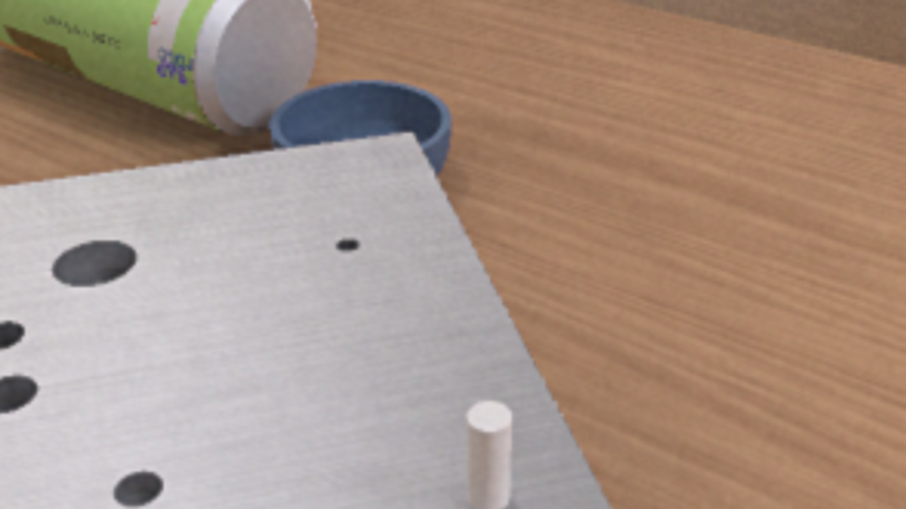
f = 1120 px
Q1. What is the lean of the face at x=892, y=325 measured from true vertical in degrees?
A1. 90°

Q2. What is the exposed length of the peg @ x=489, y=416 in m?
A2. 0.018 m

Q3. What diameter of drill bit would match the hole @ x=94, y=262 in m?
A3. 0.018 m

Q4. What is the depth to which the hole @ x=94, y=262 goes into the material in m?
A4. 0.008 m

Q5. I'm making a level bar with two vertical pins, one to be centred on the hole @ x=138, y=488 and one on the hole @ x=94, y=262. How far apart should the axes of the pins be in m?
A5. 0.071 m

